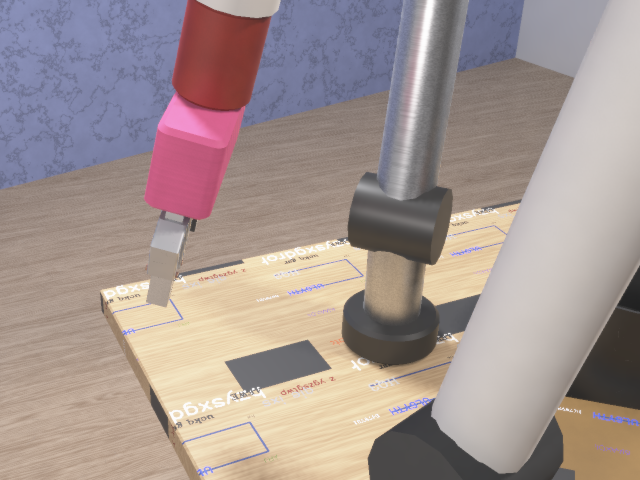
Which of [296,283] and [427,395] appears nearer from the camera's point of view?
[427,395]

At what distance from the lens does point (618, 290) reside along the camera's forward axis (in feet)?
1.336

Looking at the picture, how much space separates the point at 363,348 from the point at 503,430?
1.346 feet

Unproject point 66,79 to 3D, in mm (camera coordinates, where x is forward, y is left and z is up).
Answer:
(2826, 806, 511)

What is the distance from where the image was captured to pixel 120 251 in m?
2.530

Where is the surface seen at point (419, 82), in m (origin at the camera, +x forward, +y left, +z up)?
(0.778, -0.087, 0.138)

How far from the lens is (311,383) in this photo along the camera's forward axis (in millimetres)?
842

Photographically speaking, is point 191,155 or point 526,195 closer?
point 526,195

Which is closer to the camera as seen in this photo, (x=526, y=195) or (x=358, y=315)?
(x=526, y=195)

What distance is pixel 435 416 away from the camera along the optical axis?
0.497 meters

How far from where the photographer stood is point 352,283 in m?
1.000

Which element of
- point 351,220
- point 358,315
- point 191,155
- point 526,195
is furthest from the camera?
point 358,315

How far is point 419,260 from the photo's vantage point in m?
0.825

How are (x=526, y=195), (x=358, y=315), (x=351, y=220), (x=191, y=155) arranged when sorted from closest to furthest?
(x=526, y=195), (x=191, y=155), (x=351, y=220), (x=358, y=315)

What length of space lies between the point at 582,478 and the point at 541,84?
346.4 cm

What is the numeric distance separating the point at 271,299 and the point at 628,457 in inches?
15.86

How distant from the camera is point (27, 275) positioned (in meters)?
2.398

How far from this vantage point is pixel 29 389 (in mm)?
1987

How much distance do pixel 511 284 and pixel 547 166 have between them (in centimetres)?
6.2

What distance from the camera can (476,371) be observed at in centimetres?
45.4

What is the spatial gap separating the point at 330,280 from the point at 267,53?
2.425 meters

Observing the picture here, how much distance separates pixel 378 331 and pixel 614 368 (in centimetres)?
21.9

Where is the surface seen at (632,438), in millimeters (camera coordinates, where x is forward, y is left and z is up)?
(747, -263, -167)
